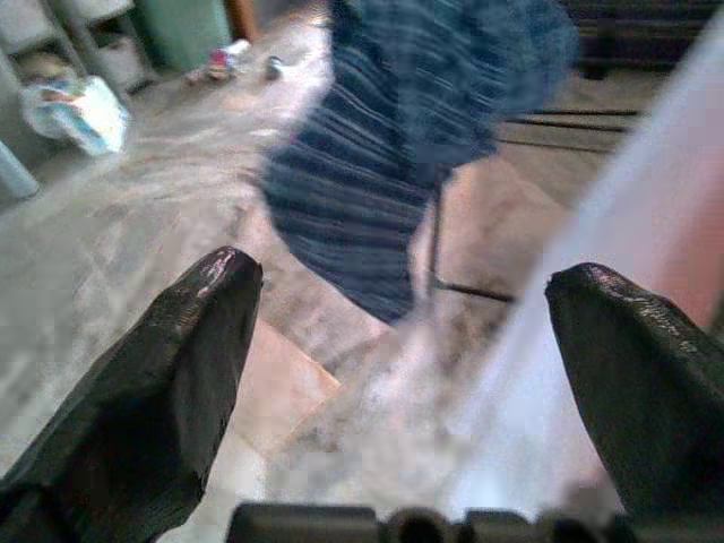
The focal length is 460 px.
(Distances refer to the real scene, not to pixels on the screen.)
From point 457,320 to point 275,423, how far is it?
432 mm

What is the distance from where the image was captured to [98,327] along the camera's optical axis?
3.640 ft

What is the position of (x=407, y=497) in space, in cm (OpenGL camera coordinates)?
(7.7, -38.6, -76.9)

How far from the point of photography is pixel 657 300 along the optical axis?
0.076 meters

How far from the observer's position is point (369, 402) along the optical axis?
0.895 m

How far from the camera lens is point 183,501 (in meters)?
0.068

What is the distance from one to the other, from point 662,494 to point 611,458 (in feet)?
0.041

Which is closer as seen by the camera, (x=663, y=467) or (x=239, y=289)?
(x=663, y=467)

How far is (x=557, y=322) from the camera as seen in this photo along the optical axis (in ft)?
0.333

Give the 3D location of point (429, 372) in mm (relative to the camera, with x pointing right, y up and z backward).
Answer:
(135, -215, -925)

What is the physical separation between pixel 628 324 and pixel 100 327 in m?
1.240

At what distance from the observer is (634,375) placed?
0.073 m

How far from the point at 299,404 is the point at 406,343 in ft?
0.831

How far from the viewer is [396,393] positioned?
90.3cm

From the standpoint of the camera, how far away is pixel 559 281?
0.100m

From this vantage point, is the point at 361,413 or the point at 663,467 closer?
the point at 663,467

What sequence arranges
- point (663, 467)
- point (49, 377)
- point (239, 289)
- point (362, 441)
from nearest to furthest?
point (663, 467) → point (239, 289) → point (362, 441) → point (49, 377)
